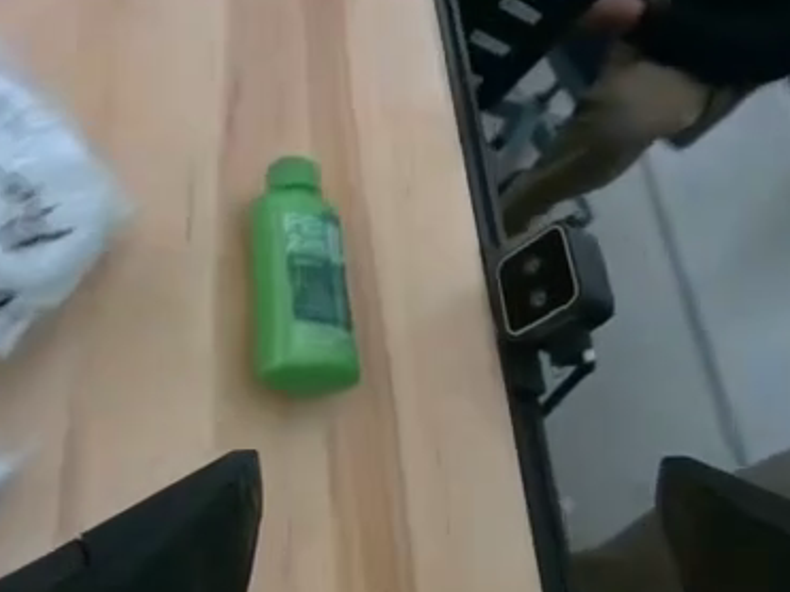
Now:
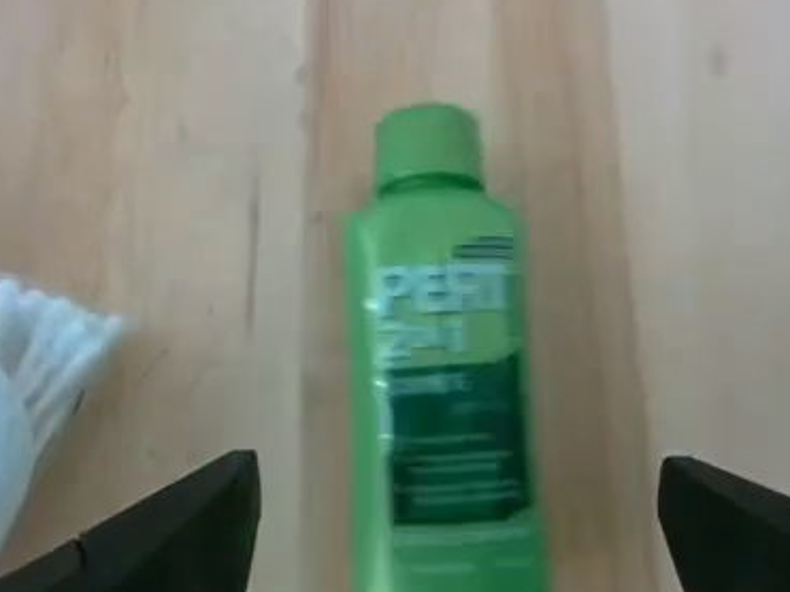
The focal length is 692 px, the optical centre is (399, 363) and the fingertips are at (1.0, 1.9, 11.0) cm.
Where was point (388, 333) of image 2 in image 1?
[292, 238]
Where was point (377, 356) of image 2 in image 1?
[285, 247]
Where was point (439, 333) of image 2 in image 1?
[314, 243]
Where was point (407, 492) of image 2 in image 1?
[300, 307]
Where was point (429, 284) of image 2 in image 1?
[309, 223]
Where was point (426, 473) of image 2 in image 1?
[310, 300]
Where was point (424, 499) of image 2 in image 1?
[310, 310]
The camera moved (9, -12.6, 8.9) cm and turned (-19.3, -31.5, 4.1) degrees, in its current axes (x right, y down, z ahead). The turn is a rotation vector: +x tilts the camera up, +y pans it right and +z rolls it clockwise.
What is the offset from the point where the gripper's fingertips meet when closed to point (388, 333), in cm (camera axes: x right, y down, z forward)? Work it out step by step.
Same point in image 1: (292, 238)
Lens distortion: small
Corrected for the turn = (292, 238) rotated by (19.3, 31.5, -4.1) degrees = (684, -61)
Parallax in y = -61 − 333 = -394 px
Pixels from centre = -61 − 363 = -424 px
Depth = (focal length × move down − pixels from centre × move ahead) / parallax = (692 × (-12.6) − (-424) × 8.9) / (-394) = (-8719.2 − (-3773.6)) / (-394) = -4945.6 / (-394) = 12.6 cm
Right of the camera = (x − centre x) × depth / focal length = (388 − 399) × 12.6 / 692 = -0.2 cm
Down from the camera = (y − centre y) × depth / focal length = (333 − 363) × 12.6 / 692 = -0.5 cm
Offset = (right, down, depth) − fingertips = (-0.2, -0.5, 12.6) − (1.0, 1.9, 11.0) = (-1.2, -2.4, 1.6) cm
Between the fingers? no
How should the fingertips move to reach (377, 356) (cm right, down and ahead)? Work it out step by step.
Same point in image 1: (285, 247)
Lens distortion: small
Corrected for the turn = (285, 247) rotated by (19.3, 31.5, -4.1) degrees = (675, -46)
Parallax in y = -46 − 356 = -402 px
Pixels from centre = -46 − 363 = -409 px
Depth = (focal length × move down − pixels from centre × move ahead) / parallax = (692 × (-12.6) − (-409) × 8.9) / (-402) = (-8719.2 − (-3640.1)) / (-402) = -5079.1 / (-402) = 12.6 cm
Right of the camera = (x − centre x) × depth / focal length = (377 − 399) × 12.6 / 692 = -0.4 cm
Down from the camera = (y − centre y) × depth / focal length = (356 − 363) × 12.6 / 692 = -0.1 cm
Offset = (right, down, depth) − fingertips = (-0.4, -0.1, 12.6) − (1.0, 1.9, 11.0) = (-1.4, -2.0, 1.6) cm
Between the fingers? no
